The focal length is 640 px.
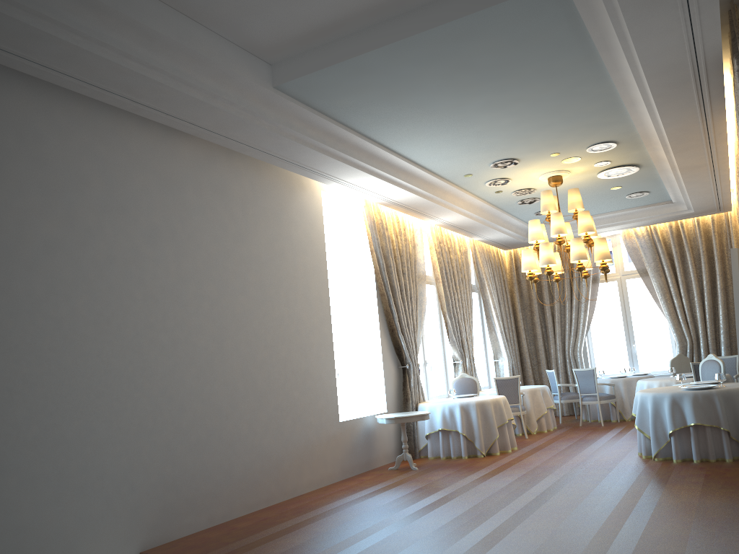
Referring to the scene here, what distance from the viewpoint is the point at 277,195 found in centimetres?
833

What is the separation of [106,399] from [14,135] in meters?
2.37

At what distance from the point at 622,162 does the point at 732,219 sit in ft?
16.3

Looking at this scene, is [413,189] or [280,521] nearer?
[280,521]

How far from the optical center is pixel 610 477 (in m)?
7.18

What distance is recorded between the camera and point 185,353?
6.54 m

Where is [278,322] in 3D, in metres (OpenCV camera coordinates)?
(-1.13, 0.56, 7.96)

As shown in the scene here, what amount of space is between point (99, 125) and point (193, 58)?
119 centimetres

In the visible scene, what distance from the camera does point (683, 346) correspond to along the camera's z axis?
44.5 feet

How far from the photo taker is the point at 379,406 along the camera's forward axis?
1004cm

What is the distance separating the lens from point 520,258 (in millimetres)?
15839

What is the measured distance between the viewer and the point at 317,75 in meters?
6.26

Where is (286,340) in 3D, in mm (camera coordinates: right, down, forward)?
(-1037, 802, 8035)

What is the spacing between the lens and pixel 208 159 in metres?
7.29

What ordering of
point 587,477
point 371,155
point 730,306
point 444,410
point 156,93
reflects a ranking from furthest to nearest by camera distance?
point 730,306, point 444,410, point 371,155, point 587,477, point 156,93

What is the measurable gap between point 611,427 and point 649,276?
13.2 ft

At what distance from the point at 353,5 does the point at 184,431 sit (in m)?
4.34

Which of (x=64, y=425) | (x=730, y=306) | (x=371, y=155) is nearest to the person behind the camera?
(x=64, y=425)

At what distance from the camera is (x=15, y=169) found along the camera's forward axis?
5242 mm

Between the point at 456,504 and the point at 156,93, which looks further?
the point at 456,504

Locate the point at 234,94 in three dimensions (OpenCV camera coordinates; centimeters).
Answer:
(-132, -178, 624)

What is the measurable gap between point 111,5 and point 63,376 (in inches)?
117

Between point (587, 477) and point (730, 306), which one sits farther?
point (730, 306)
